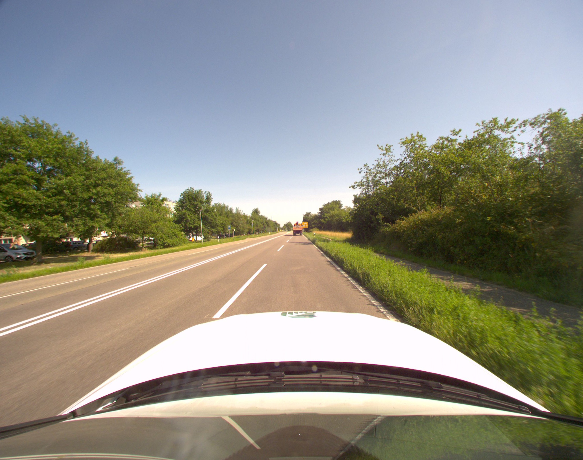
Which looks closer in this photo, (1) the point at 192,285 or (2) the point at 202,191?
(1) the point at 192,285

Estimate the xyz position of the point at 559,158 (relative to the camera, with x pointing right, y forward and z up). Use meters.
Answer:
(8.39, 6.95, 2.21)

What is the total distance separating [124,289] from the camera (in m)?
5.78

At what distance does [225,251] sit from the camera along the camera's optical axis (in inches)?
644

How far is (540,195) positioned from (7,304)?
15.7 meters

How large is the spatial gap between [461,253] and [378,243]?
317 inches

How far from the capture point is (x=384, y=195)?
19.7 meters

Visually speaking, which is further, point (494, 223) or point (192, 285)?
point (494, 223)

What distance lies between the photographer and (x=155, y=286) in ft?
19.7

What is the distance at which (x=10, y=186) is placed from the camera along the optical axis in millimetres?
14415

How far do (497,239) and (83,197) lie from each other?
24858mm

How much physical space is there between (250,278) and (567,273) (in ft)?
26.2

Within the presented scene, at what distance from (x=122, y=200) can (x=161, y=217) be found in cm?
1130

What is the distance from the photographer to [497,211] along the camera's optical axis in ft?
24.1

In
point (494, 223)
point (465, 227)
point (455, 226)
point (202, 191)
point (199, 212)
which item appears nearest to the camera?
point (494, 223)

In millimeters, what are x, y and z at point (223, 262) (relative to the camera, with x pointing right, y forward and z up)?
(-3466, 10502, -1623)

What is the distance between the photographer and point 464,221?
7.99m

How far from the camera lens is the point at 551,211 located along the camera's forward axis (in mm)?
7259

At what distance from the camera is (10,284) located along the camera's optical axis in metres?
7.82

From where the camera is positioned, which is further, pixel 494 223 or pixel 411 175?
pixel 411 175

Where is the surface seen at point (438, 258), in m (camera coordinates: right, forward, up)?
(6.39, 9.75, -1.30)

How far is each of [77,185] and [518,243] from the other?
24494 millimetres

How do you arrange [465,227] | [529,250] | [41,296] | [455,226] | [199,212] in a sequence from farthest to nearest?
[199,212]
[455,226]
[465,227]
[529,250]
[41,296]
